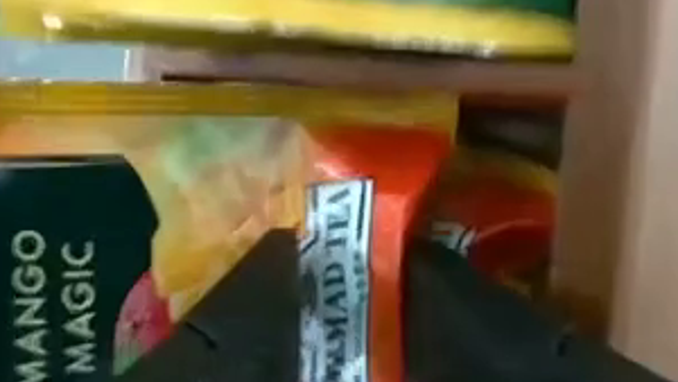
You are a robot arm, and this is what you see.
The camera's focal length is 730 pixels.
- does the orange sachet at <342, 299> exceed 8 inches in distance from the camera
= no
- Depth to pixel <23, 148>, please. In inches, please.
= 4.4
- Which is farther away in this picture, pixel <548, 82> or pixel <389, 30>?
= pixel <548, 82>
